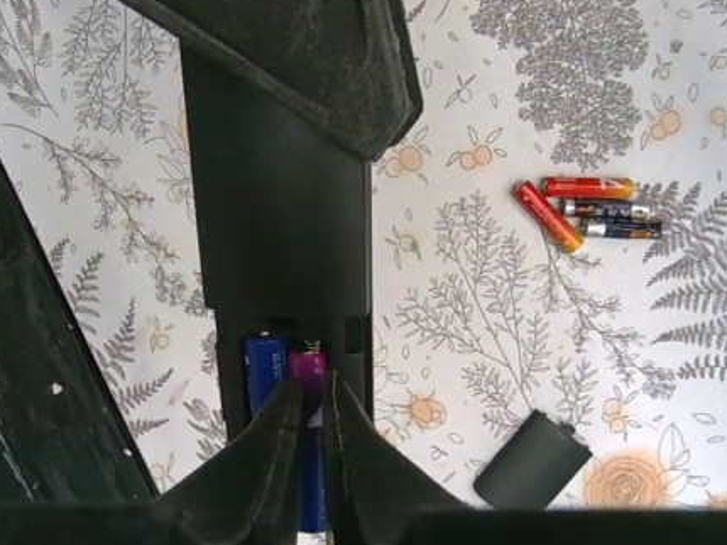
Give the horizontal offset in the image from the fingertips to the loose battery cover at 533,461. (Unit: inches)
Estimate: 4.5in to the right.
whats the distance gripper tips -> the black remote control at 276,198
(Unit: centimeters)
Around 4.4cm to the black remote control at 276,198.
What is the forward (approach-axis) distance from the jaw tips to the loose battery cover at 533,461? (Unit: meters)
0.083m from the fingertips.
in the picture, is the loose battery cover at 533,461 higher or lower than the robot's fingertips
The loose battery cover at 533,461 is lower in the picture.
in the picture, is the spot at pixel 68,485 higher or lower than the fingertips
In the picture, the spot at pixel 68,485 appears lower than the fingertips.
